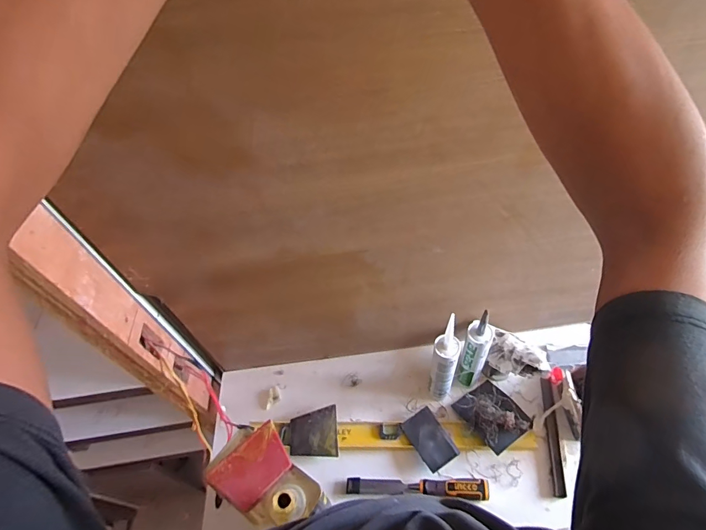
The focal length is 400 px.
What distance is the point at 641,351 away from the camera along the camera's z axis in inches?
7.85

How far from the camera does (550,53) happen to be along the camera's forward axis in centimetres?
20.6

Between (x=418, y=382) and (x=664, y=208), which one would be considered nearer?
(x=664, y=208)

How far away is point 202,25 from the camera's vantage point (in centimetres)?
39.4

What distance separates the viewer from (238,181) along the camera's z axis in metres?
0.55

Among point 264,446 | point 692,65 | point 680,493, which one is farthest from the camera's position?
point 264,446

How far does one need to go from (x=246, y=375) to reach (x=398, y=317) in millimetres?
387

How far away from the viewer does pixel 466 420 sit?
80.7 cm

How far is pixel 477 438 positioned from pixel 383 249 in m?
0.44

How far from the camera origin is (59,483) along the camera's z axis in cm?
21.9

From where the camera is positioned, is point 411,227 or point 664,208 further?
point 411,227

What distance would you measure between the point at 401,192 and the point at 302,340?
450 millimetres

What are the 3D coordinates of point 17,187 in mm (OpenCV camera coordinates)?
(-177, -41, 231)

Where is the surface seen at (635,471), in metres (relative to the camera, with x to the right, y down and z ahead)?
(0.138, 0.101, 0.183)

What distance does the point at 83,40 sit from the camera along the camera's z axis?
20.3 cm

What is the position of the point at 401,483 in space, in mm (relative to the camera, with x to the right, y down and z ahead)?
(95, 421, 768)

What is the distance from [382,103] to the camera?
0.46m

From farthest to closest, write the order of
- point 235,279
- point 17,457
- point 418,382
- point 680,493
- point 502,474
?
1. point 418,382
2. point 502,474
3. point 235,279
4. point 17,457
5. point 680,493

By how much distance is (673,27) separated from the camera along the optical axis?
1.349 ft

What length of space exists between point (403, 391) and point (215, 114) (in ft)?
2.26

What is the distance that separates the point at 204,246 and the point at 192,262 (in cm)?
4.5

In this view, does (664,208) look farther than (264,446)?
No

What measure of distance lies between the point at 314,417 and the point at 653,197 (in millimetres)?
773
